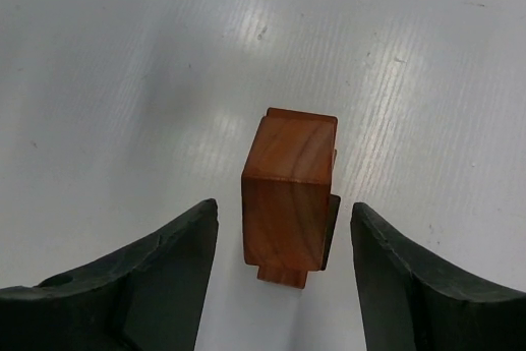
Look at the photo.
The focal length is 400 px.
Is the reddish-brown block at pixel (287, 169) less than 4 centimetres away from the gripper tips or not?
Yes
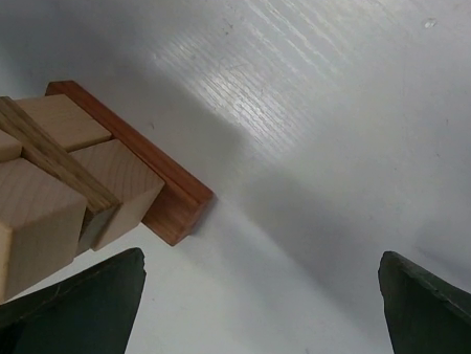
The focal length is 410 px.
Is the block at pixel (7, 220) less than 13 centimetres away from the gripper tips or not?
Yes
